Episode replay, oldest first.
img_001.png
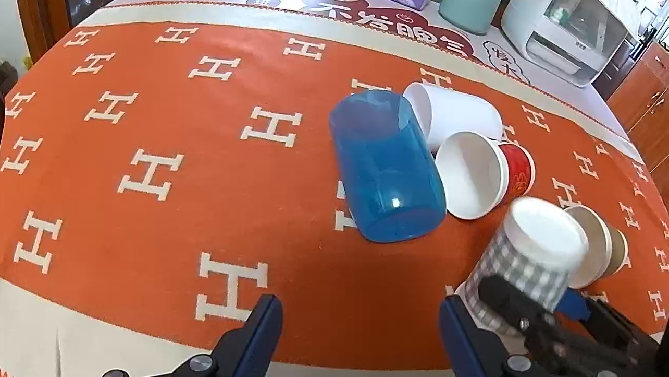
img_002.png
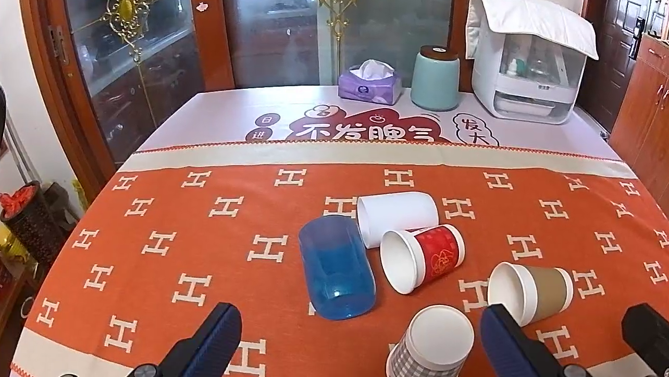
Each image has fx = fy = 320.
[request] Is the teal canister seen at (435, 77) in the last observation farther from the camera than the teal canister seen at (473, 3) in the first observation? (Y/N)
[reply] Y
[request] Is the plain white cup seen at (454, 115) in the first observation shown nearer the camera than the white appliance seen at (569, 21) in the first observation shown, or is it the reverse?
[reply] The plain white cup
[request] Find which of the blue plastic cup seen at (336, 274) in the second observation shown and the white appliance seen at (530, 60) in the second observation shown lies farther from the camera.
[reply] The white appliance
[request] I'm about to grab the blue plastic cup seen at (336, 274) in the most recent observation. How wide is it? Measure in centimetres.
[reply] 6.9cm
